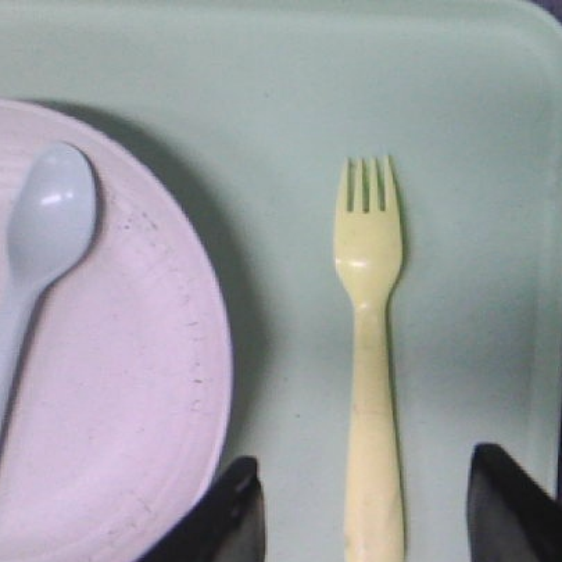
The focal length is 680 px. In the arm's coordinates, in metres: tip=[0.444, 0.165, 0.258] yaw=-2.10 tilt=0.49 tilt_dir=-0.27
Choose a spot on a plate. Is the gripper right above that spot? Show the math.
Plate: pixel (104, 403)
Where the gripper would land: (428, 442)
Offset right in the image ≈ -0.121 m
Offset up in the image ≈ 0.017 m
Image right, in the arm's axes = (cos(yaw), sin(yaw)) = (cos(-2.10), sin(-2.10)) = (-0.505, -0.863)
Image up, in the arm's axes = (-sin(yaw), cos(yaw)) = (0.863, -0.505)
Move = offset right · image right + offset up · image up = -0.121 · (-0.505, -0.863) + 0.017 · (0.863, -0.505) = (0.076, 0.096) m
Goal = tip + move = (0.444, 0.165) + (0.076, 0.096) = (0.520, 0.261) m
Length of the move = √(0.076² + 0.096²) = 0.122 m
Lined up (within 0.02 m)? 0.122 ≥ 0.02, so no
